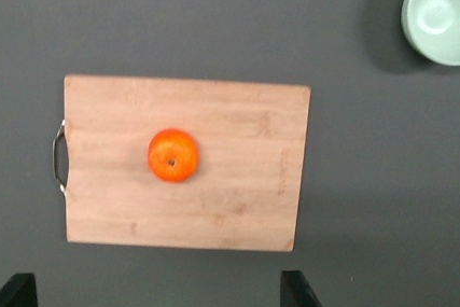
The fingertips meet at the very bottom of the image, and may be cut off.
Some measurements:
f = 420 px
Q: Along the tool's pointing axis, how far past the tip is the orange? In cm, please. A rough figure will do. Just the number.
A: 36
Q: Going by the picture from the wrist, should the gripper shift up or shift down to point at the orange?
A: up
